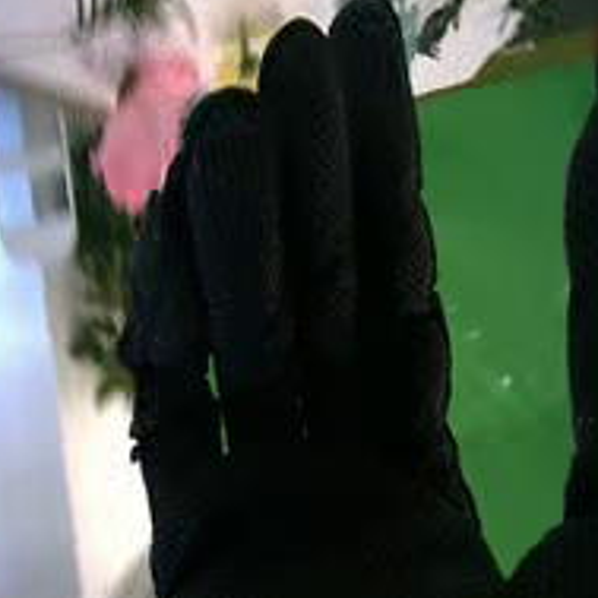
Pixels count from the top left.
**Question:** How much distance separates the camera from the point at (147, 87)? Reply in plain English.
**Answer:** Its depth is about 0.7ft.

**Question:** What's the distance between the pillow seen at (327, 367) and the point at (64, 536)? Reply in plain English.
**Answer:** This image doesn't seem to have a pillow in it.

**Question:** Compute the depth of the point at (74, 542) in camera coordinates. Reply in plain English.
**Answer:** I'd say 8.2ft.

